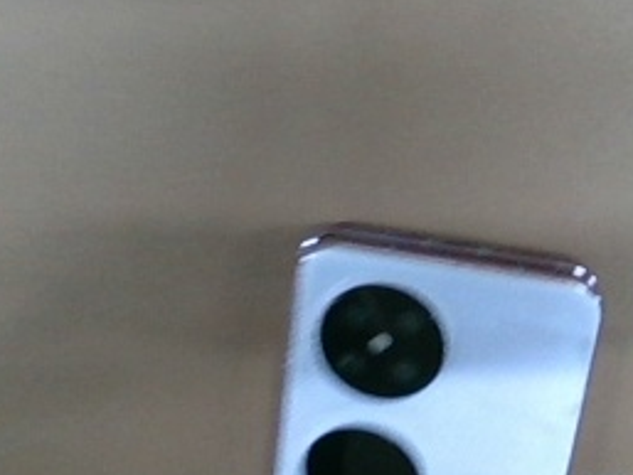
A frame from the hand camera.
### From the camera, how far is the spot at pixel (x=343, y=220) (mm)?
241 millimetres

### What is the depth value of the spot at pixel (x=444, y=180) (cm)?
23.3 centimetres

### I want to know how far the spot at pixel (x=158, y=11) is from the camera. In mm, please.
228 millimetres

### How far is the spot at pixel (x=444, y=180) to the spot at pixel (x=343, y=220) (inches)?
1.1 inches

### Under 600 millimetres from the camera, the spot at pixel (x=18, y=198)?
Yes

